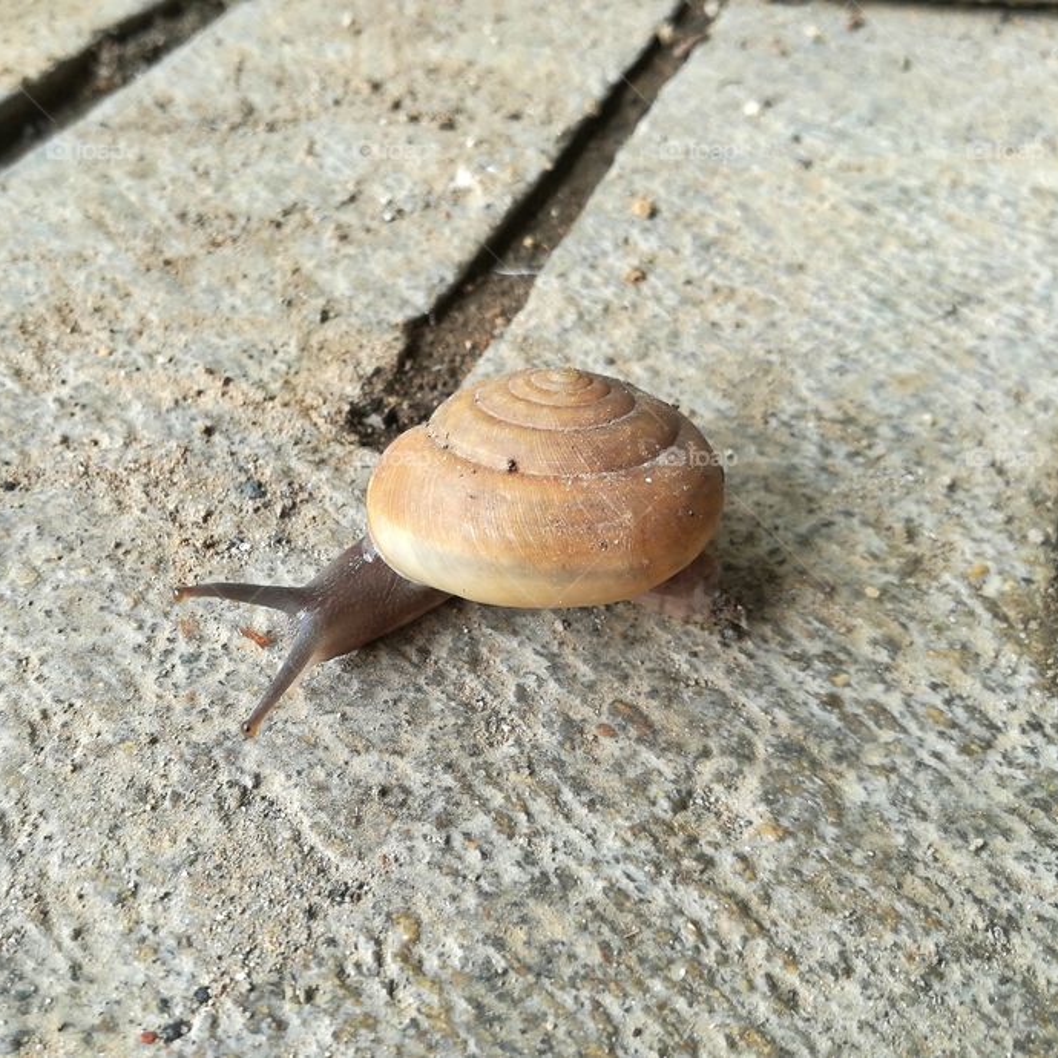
[request] How far away from the viewer does the snail shell at (x=545, y=491) sit, in millimetres?
[reply] Approximately 127 millimeters.
[request] Please estimate the real-world length of the snail shell at (x=545, y=491), taking its longest visible dimension. Report lengths in millimetres.
[reply] Approximately 27 millimeters.
